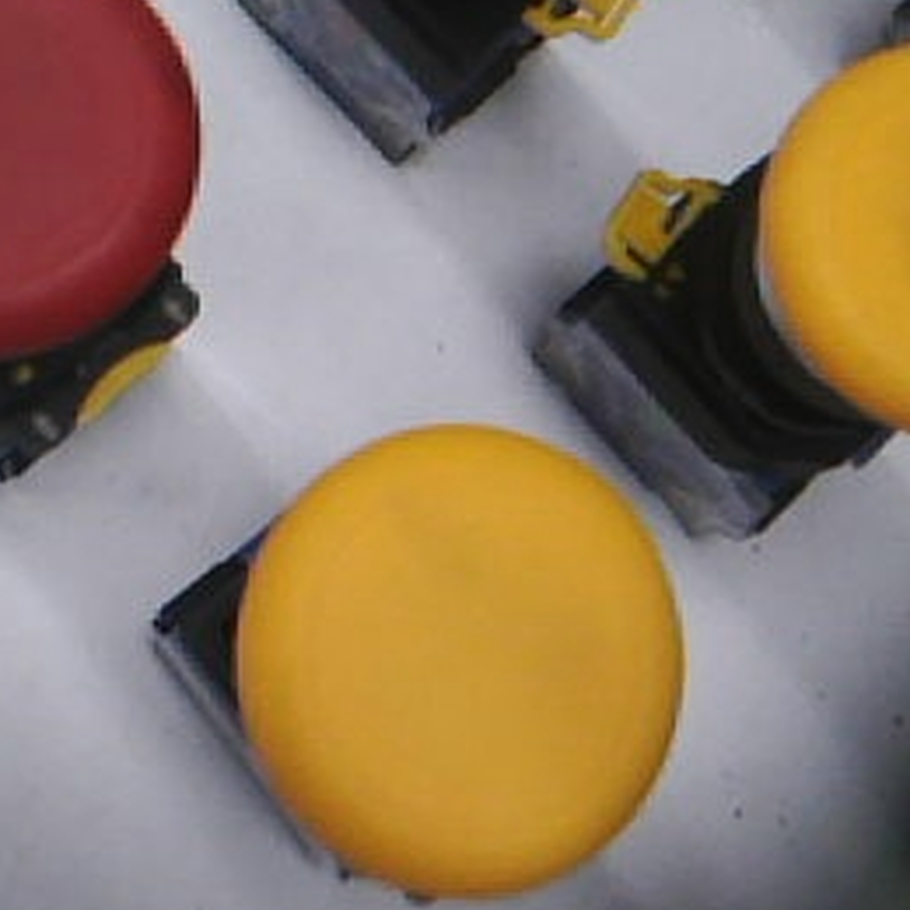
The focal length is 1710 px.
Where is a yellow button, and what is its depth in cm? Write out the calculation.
Pixel: (460, 628)
Edges: (460, 428), (460, 894)
Size in the image = 894 - 428 = 466 px
Real size ≈ 3.8 cm
Distance from the camera = focal length · real size / size in the image = 1710 · 3.8 / 466 = 13.9 cm
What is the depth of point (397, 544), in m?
0.143
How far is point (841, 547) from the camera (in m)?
0.231
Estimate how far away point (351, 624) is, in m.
0.141
